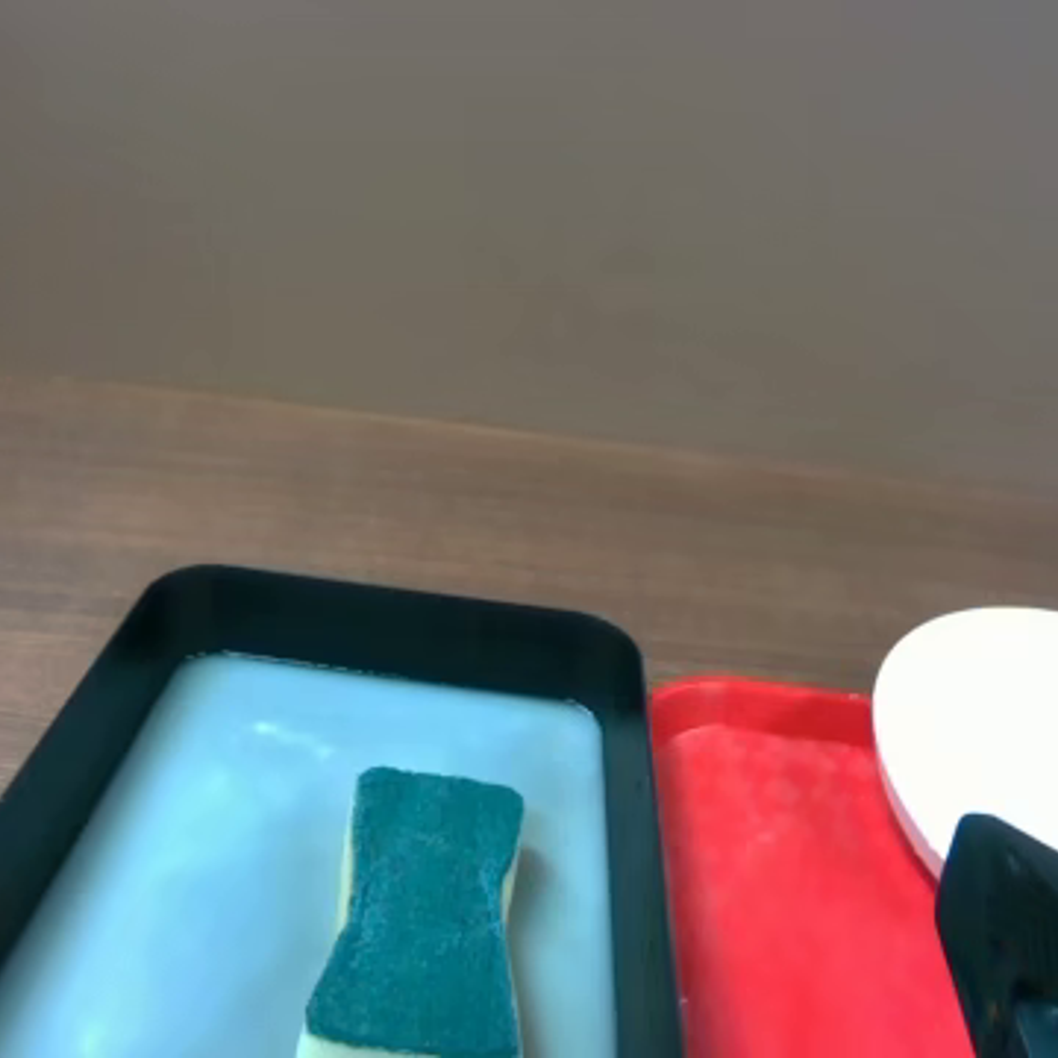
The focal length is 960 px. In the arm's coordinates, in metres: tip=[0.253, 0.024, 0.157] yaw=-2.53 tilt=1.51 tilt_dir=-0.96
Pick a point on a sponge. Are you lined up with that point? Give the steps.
Sponge: at (415, 997)
Spot straight below the gripper: below the image
Gap right in the image ≈ 0.002 m
Gap up in the image ≈ 0.083 m
Image right, in the arm's axes = (cos(yaw), sin(yaw)) = (cos(-2.53), sin(-2.53)) = (-0.819, -0.574)
Image up, in the arm's axes = (-sin(yaw), cos(yaw)) = (0.574, -0.819)
Move = gap right * image right + gap up * image up = 0.002 * (-0.819, -0.574) + 0.083 * (0.574, -0.819) = (0.046, -0.069) m
Goal = tip + move = (0.253, 0.024) + (0.046, -0.069) = (0.299, -0.045) m
Length of the move = sqrt(0.046^2 + (-0.069)^2) = 0.083 m
Lined up (within 0.02 m)? 0.083 >= 0.02, so no
